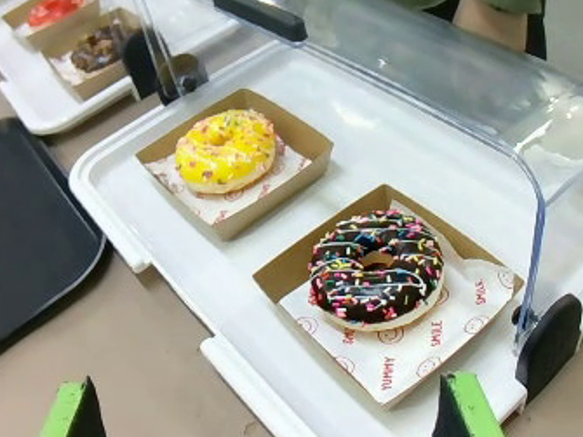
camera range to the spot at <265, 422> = 0.375 m
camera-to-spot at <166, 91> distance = 0.607 m
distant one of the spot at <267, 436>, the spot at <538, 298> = the spot at <267, 436>
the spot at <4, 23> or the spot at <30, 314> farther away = the spot at <4, 23>
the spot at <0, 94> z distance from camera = 0.770 m
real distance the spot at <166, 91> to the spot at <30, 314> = 0.251 m
